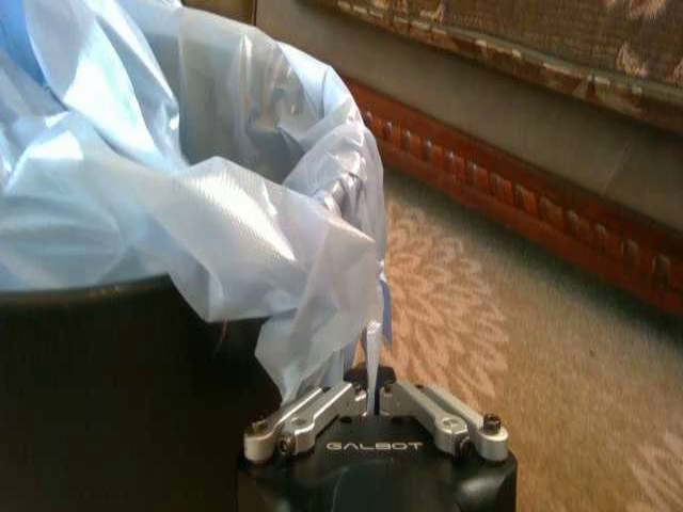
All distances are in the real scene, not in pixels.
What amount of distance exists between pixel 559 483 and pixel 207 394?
0.41 m

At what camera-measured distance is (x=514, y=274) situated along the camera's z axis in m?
0.64

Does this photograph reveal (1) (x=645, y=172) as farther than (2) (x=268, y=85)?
Yes

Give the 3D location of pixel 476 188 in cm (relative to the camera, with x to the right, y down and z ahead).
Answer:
(22.0, -9.1, 57.7)

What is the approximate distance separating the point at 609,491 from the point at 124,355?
0.49 meters

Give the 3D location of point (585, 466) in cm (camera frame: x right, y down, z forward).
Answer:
(28.2, 18.1, 40.1)

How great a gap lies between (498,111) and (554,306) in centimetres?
27.0

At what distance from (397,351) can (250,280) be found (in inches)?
14.83

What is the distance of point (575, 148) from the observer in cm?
50.3

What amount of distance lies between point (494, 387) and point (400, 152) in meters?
0.34

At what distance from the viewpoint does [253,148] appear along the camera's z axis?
241 mm

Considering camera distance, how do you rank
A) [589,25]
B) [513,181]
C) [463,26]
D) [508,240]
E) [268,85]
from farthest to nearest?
[508,240] > [513,181] > [463,26] > [589,25] > [268,85]

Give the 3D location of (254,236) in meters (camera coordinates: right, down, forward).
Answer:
(-0.030, -0.006, 0.115)

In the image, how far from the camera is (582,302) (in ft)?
2.02

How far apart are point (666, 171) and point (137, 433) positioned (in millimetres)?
621

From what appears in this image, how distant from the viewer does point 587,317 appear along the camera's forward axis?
1.937 ft

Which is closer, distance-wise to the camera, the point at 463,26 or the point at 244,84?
the point at 244,84

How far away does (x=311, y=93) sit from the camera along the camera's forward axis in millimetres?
221

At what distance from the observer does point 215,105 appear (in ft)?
0.81

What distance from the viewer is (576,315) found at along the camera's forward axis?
58.8 centimetres

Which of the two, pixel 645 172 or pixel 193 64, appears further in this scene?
pixel 645 172

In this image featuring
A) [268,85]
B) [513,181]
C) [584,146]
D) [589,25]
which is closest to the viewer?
[268,85]

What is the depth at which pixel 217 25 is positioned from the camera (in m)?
0.24
